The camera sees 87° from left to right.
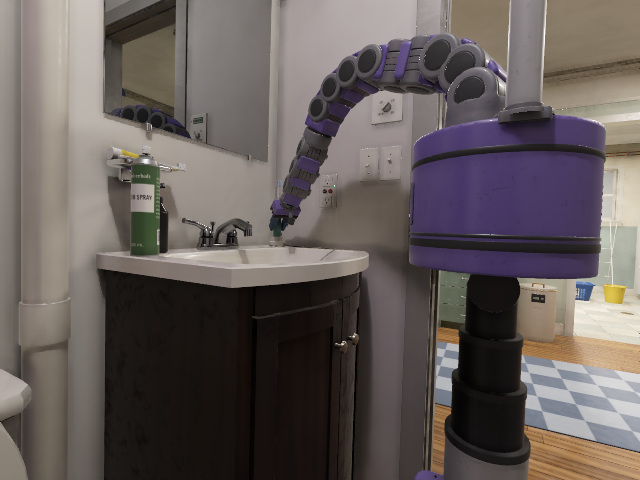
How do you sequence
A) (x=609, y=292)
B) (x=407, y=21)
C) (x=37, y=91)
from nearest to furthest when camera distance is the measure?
(x=37, y=91), (x=407, y=21), (x=609, y=292)

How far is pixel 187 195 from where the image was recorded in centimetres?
101.3

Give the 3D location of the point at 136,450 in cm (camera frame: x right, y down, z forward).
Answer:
(-41.8, 47.9, 76.4)

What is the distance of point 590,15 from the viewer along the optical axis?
251.3cm

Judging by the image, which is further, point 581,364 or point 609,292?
point 609,292

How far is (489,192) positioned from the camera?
55.3 centimetres

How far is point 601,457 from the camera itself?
1.551m

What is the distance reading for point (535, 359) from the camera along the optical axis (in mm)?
2733

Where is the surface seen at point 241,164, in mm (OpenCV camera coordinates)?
(-284, -273, 1214)

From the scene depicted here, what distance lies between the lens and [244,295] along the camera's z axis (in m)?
0.623

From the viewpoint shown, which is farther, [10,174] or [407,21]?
[407,21]

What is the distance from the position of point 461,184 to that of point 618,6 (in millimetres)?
3069

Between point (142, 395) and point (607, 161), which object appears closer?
point (142, 395)

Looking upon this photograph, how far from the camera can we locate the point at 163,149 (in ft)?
3.072

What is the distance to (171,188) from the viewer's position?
96.4cm

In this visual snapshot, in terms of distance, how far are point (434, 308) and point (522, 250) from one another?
25.32 inches

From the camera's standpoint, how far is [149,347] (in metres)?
0.736

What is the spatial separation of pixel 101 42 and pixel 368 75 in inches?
25.21

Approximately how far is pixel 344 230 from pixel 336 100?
1.536 feet

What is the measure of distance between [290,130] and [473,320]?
3.292 ft

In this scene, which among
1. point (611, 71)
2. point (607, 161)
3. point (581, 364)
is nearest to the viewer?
point (581, 364)

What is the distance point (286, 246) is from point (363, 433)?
2.439ft

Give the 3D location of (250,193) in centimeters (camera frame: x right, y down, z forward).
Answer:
(-26.2, -17.5, 126.3)
